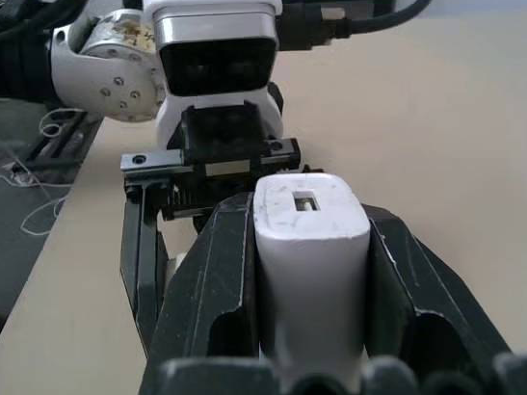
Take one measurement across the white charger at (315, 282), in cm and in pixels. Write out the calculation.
True span ≈ 1.9 cm
Endpoints: (265, 283), (364, 282)
Span in the image = √((364 − 265)² + (283 − 282)²) = 99 px
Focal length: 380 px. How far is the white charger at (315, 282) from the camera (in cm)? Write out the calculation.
Depth = focal length × true span ÷ span in the image = 380 × 1.9 ÷ 99 = 7.3 cm
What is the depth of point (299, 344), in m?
0.074
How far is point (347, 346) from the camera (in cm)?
7.5
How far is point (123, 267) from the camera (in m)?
0.126
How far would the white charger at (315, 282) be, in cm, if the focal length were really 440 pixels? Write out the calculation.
Depth = focal length × true span ÷ span in the image = 440 × 1.9 ÷ 99 = 8.4 cm
